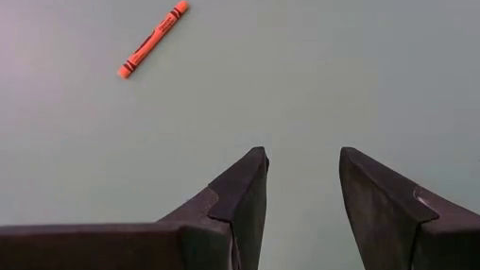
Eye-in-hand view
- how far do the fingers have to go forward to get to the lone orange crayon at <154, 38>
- 6.7 inches
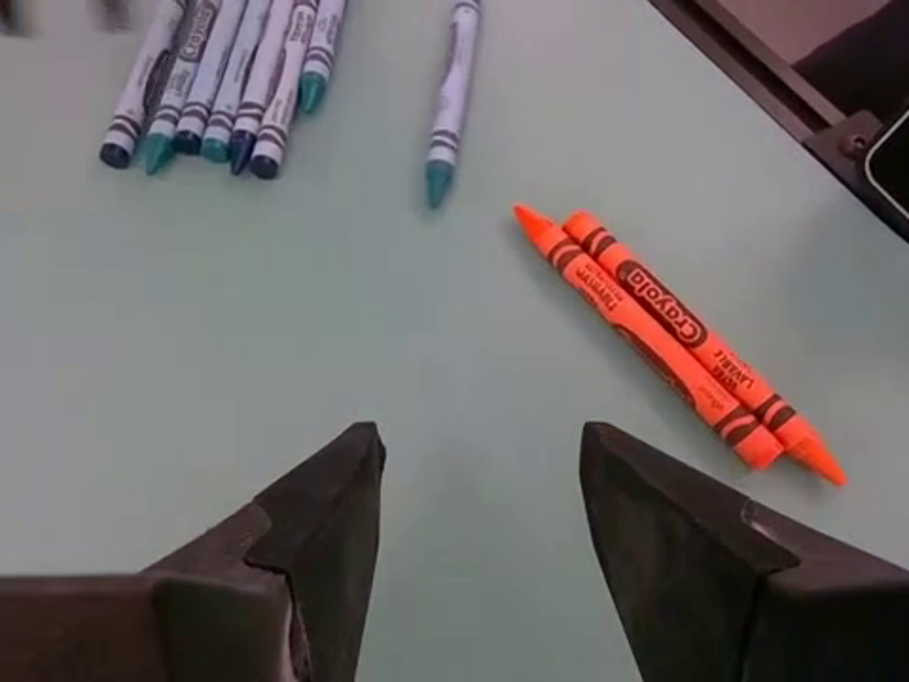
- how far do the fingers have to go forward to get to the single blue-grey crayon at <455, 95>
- 4.7 inches
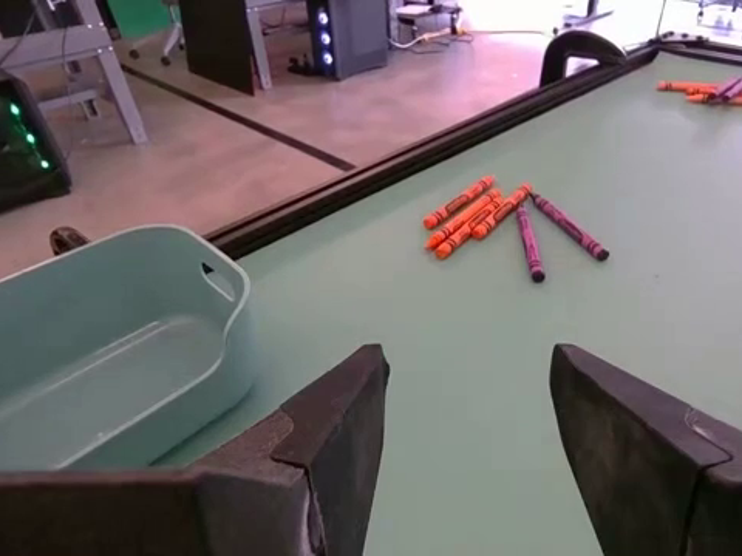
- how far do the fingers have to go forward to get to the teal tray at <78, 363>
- 5.5 inches
